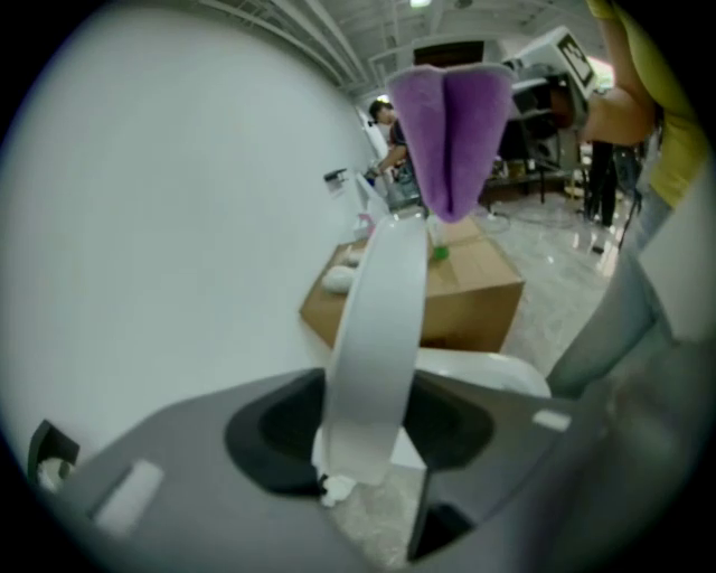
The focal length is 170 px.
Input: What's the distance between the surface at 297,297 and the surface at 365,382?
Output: About 66.3 cm
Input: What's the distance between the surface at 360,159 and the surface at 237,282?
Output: About 228.3 cm
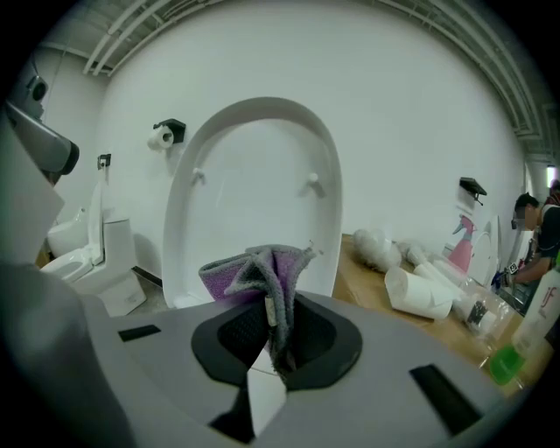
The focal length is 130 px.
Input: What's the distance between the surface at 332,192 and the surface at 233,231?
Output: About 20.2 cm
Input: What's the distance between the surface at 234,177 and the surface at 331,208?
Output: About 19.8 cm
